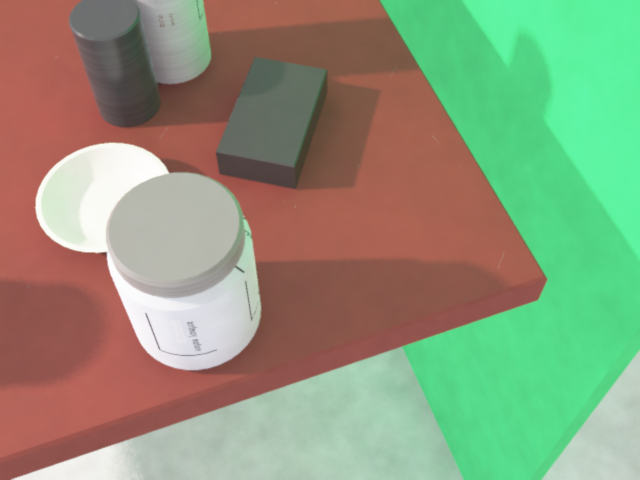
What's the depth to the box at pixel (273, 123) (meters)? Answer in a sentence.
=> It's 0.520 metres away.
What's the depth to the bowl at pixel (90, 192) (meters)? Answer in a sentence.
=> It's 0.515 metres away.
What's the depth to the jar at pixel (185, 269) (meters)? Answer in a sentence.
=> It's 0.378 metres away.
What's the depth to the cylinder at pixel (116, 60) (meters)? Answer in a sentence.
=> It's 0.498 metres away.
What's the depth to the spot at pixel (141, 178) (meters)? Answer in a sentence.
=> It's 0.518 metres away.
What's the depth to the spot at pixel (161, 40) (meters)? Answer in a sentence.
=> It's 0.532 metres away.
